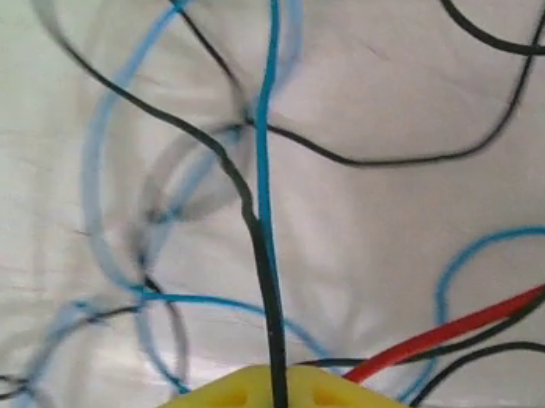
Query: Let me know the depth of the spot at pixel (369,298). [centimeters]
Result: 16.5 cm.
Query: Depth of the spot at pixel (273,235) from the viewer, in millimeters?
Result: 170 mm.
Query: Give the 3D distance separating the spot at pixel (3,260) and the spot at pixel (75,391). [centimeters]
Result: 4.8 cm.
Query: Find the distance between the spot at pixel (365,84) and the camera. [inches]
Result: 6.2 in.
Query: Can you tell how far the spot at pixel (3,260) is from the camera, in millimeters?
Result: 198 mm.
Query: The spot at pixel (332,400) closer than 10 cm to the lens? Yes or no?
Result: Yes.
